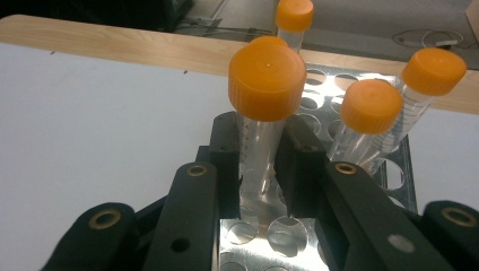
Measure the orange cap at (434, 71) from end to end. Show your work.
Real size ≈ 2.1 cm
Edges: (420, 92), (448, 51)
Size in the image = sqrt((448 - 420)^2 + (92 - 51)^2) = 50 px
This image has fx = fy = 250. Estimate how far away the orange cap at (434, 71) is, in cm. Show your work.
Distance = focal length * real size / size in the image = 250 * 2.1 / 50 = 10.5 cm
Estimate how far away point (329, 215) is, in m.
0.071
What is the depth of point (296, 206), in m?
0.080
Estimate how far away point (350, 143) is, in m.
0.111
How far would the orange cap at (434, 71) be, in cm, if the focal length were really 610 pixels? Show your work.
Distance = focal length * real size / size in the image = 610 * 2.1 / 50 = 25.6 cm
